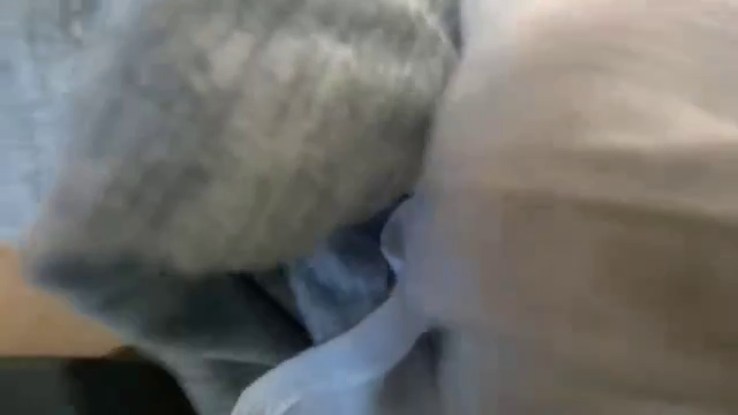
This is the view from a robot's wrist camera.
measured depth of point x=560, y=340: 6 centimeters
